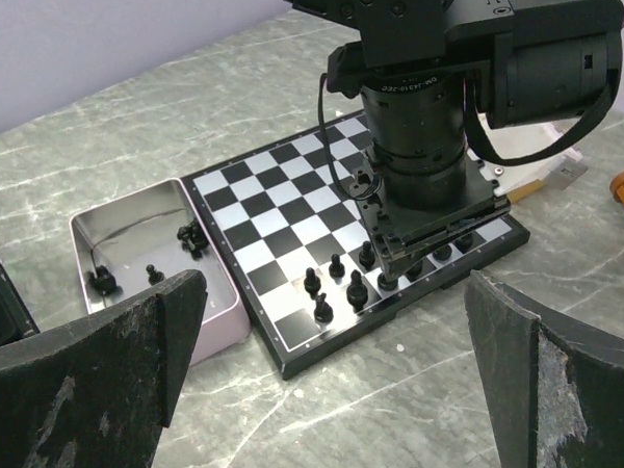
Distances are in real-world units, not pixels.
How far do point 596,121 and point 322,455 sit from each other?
0.955 ft

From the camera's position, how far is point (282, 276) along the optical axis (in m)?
0.436

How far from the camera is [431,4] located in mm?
178

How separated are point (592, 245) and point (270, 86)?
1.621 feet

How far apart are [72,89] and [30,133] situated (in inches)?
4.06

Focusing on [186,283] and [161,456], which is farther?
[161,456]

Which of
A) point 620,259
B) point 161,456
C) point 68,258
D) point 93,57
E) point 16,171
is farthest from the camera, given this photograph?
point 93,57

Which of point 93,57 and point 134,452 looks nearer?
point 134,452

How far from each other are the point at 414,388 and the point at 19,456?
336mm

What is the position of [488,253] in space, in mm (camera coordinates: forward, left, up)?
(430, -173, -19)

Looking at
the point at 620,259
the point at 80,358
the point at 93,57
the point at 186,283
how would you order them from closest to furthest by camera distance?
the point at 80,358 < the point at 186,283 < the point at 620,259 < the point at 93,57

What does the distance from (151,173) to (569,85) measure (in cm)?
49.8

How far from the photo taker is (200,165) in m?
0.585

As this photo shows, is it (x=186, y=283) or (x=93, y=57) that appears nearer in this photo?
(x=186, y=283)

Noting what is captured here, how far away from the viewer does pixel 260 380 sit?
38.8 cm

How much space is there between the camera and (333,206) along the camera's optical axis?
490 millimetres

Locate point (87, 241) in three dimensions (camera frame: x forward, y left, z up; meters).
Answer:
(0.495, 0.234, -0.008)

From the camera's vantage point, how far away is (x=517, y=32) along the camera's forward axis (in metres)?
0.200

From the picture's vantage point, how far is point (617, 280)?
0.412m

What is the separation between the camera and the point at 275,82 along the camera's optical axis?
27.65 inches

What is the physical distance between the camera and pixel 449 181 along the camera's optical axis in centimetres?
27.7

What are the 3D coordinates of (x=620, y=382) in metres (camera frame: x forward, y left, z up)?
(0.061, -0.044, -0.021)

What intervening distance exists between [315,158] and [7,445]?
495 millimetres
